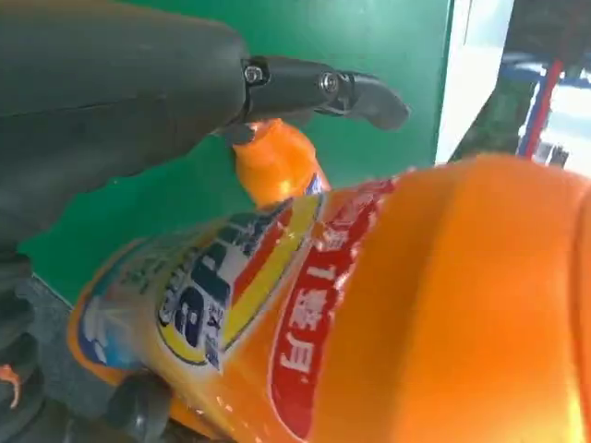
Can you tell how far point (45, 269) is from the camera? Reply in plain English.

245 mm or so.

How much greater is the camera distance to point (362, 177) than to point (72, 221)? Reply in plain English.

The gap is 367 mm.

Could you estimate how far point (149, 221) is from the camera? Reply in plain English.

It's roughly 306 mm from the lens.

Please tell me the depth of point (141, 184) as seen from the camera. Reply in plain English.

295 mm or so.

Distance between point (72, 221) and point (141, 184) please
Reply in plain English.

My estimate is 57 mm.

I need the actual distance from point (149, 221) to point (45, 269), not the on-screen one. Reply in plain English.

About 79 mm, straight-line.

